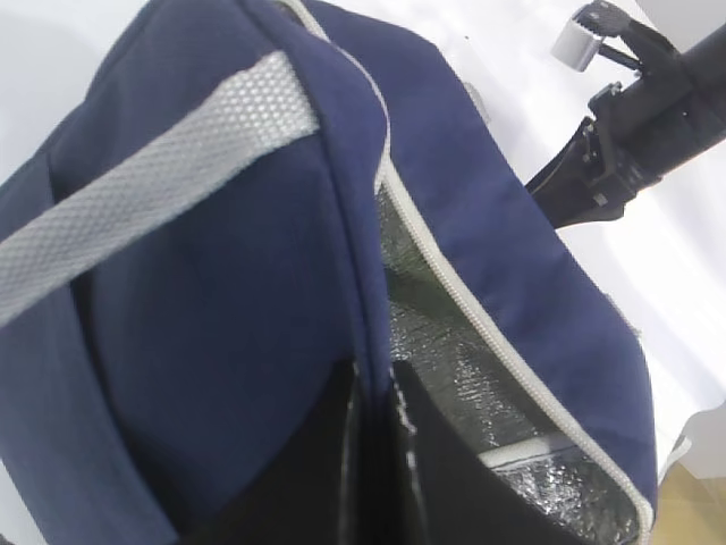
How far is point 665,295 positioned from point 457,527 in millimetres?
561

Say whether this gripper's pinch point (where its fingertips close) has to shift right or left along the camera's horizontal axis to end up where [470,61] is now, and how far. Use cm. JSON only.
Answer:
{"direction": "right", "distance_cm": 10.4}

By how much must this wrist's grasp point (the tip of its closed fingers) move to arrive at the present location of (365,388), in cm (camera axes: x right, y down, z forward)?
(-0.2, -0.7, -1.8)

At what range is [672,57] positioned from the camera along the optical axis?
35.3cm

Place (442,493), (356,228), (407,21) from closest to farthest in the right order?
(442,493) < (356,228) < (407,21)

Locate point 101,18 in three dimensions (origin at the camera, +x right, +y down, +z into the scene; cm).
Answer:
(-17.6, -15.9, 38.0)

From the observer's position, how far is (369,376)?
0.10 metres

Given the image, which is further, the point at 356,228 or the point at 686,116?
the point at 686,116

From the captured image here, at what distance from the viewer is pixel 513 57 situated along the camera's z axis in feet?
1.95

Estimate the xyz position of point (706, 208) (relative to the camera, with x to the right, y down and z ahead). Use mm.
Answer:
(399, -53, 655)

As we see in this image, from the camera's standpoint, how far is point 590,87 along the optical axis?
642 mm

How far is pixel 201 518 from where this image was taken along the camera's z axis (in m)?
0.14

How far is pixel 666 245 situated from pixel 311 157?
585mm

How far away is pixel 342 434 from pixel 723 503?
2.16 m

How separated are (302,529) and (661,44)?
1.275 ft

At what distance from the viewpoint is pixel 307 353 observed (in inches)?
4.30

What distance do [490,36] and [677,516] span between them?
166.4 centimetres

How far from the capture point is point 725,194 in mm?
688

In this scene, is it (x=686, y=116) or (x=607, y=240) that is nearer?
(x=686, y=116)

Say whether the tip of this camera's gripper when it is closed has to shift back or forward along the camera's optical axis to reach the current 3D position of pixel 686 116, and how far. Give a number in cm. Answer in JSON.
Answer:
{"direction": "forward", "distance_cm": 22.8}

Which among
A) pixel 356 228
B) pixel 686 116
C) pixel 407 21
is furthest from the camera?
pixel 407 21

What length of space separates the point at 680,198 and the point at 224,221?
655 millimetres

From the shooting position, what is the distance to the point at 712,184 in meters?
0.69

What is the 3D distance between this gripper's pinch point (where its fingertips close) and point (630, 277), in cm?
48.4

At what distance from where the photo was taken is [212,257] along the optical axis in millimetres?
114

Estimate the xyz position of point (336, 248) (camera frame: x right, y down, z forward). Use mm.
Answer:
(-5, -1, 99)

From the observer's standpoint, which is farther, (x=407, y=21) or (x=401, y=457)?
(x=407, y=21)
